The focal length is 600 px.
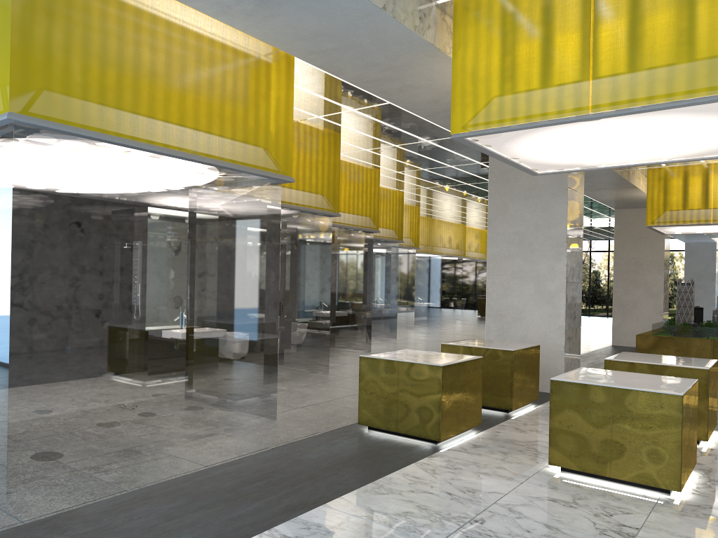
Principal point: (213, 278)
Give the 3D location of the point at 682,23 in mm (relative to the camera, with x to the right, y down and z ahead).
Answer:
(4703, -2551, 5989)

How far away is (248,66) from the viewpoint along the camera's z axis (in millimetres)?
8859

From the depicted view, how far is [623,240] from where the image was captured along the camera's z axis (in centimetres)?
2341

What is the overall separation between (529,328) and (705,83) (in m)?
8.06

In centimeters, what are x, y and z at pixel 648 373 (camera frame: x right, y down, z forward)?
(659, 144, 906)

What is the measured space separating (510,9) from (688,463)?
18.5 ft

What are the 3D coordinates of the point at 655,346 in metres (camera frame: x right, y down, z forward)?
(13.41, 2.07, 18.15)

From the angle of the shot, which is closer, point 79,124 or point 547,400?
point 79,124

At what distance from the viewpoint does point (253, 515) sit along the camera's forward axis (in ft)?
18.9

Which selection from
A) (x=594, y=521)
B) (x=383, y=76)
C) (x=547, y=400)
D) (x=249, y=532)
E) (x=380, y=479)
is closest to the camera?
(x=249, y=532)

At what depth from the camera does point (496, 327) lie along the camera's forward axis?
13.5 metres

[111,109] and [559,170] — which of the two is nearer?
[111,109]

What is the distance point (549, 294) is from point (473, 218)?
2162 centimetres

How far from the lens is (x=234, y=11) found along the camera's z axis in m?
6.91

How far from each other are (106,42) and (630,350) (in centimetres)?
2272

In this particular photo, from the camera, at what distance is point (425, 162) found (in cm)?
1791

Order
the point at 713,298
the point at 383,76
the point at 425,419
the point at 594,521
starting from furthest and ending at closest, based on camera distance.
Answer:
the point at 713,298 → the point at 383,76 → the point at 425,419 → the point at 594,521

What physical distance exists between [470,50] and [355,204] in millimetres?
10887

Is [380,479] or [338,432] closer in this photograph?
[380,479]

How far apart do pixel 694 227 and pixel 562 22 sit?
1543 centimetres

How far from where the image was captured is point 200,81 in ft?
26.7

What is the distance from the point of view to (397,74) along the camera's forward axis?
29.1ft

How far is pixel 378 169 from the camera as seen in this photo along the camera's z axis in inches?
757
